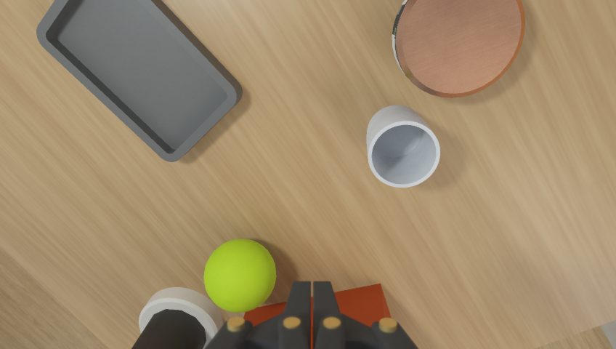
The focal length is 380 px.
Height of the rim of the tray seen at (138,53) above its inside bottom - 11 mm
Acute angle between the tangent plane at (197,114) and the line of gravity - 90 degrees
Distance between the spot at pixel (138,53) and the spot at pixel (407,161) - 239 mm
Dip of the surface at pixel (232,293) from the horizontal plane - 10 degrees
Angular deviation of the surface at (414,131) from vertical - 90 degrees
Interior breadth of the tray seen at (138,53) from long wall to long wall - 79 mm
